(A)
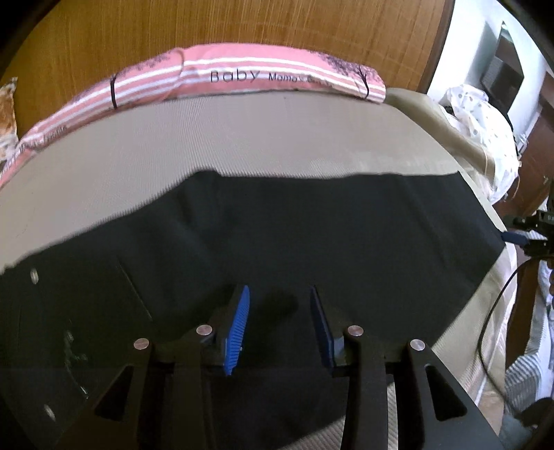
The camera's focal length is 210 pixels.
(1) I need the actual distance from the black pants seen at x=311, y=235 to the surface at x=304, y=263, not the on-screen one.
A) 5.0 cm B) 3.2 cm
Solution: B) 3.2 cm
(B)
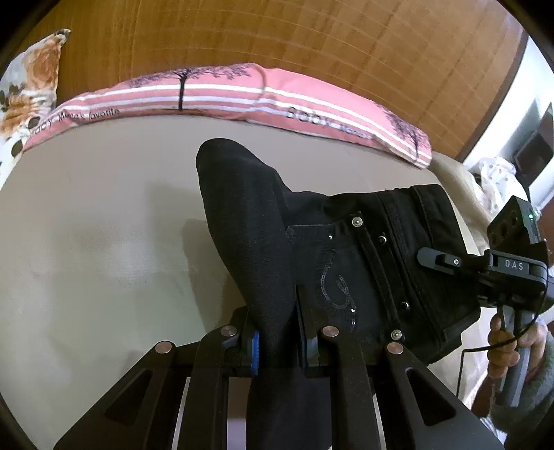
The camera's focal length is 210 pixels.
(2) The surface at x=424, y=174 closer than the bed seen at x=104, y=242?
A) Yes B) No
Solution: B) No
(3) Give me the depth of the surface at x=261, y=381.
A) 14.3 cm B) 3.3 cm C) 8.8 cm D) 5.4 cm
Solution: C) 8.8 cm
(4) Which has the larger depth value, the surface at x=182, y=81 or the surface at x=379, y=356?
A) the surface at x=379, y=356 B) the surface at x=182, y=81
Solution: B) the surface at x=182, y=81
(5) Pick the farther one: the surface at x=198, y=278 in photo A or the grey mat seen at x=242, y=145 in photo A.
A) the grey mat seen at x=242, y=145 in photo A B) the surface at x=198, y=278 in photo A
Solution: A) the grey mat seen at x=242, y=145 in photo A
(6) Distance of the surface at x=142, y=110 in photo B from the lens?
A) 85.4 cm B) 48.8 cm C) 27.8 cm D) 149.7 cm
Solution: C) 27.8 cm
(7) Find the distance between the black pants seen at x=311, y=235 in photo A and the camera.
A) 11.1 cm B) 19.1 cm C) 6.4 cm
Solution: B) 19.1 cm
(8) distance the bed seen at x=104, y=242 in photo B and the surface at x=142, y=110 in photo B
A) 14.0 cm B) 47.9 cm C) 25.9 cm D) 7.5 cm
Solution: C) 25.9 cm
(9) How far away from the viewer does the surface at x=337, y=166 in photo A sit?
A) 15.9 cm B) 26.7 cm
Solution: B) 26.7 cm
